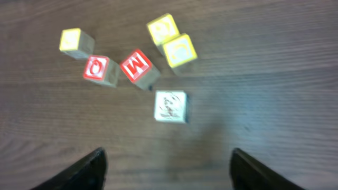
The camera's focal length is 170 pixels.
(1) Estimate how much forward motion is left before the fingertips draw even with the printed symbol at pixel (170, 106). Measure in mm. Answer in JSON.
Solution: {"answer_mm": 78}
